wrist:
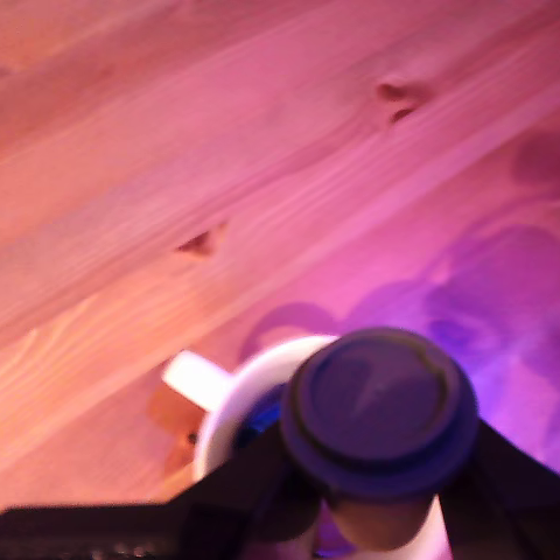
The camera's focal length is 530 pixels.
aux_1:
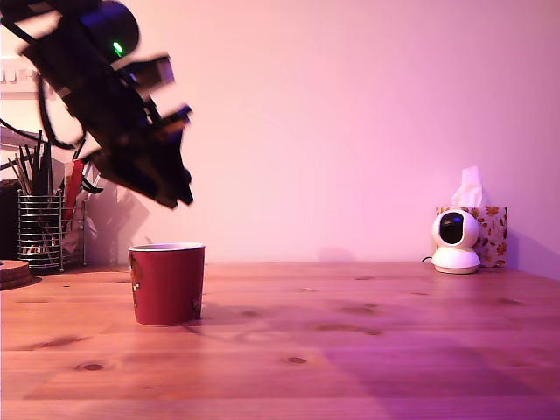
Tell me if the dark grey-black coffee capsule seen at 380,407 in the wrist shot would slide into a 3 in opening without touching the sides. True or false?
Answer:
true
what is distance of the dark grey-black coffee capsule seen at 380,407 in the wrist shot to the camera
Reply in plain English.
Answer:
Somewhere near 3.4 in.
